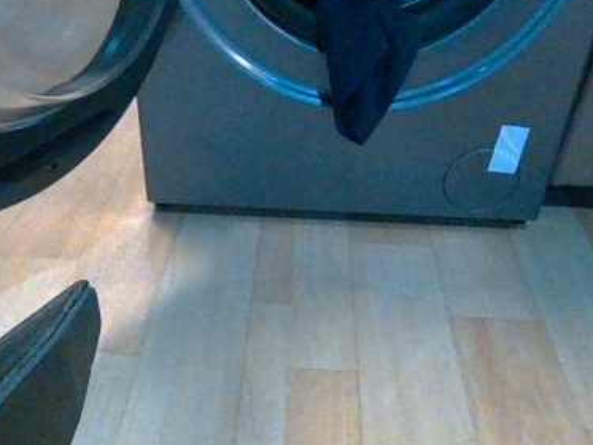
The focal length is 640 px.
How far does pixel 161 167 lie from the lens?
100.4 centimetres

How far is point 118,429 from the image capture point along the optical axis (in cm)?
72.2

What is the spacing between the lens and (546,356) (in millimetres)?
850

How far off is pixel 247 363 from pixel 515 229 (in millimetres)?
529

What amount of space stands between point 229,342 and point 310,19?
44.7 centimetres

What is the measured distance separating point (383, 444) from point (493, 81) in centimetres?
51.4

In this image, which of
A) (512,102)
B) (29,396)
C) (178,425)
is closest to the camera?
(29,396)

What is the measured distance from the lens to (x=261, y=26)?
0.855 m

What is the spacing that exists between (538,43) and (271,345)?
1.793 ft

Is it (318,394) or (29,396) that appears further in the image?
(318,394)

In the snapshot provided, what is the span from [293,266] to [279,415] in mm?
261

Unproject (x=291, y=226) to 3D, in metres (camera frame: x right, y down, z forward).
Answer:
(-0.008, 0.006, 1.036)

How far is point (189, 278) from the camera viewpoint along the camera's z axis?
92.7 cm

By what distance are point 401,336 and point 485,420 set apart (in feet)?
0.499

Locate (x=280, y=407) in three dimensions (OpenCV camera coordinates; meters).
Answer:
(-0.019, 0.218, 0.760)

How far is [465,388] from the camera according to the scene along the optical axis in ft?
2.624

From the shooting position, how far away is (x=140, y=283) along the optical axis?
911 millimetres

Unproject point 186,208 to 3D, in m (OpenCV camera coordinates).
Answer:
(-0.183, -0.023, 1.061)

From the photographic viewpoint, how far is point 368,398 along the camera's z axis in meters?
0.780

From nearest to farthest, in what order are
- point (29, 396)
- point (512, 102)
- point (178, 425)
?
point (29, 396) < point (178, 425) < point (512, 102)

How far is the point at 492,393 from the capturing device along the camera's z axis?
79.8 cm

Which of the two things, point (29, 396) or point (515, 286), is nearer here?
point (29, 396)

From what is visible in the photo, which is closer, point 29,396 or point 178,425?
point 29,396
